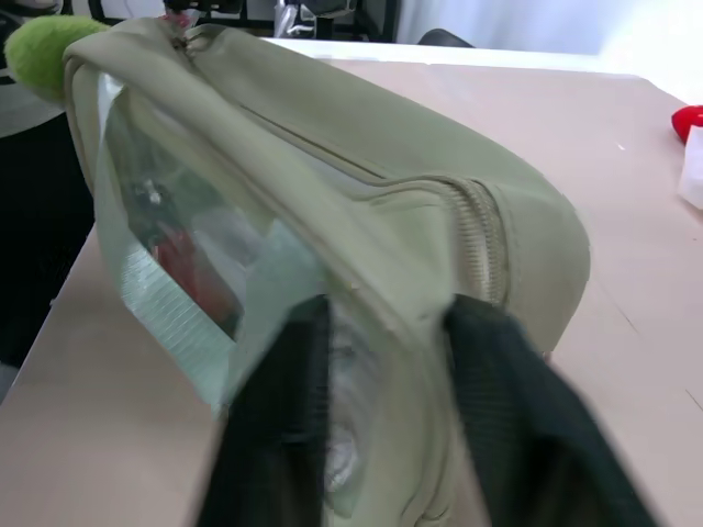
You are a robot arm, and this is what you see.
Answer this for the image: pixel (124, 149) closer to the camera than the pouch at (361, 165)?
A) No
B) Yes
A
